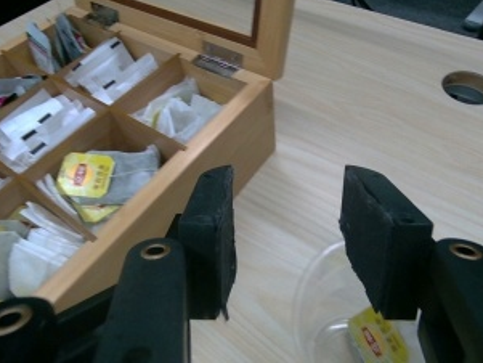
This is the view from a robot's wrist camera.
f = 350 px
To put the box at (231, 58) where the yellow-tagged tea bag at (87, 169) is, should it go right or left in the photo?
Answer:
left
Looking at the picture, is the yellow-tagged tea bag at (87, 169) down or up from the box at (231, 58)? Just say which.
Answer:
down
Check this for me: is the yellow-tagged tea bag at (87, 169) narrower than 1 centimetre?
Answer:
nope
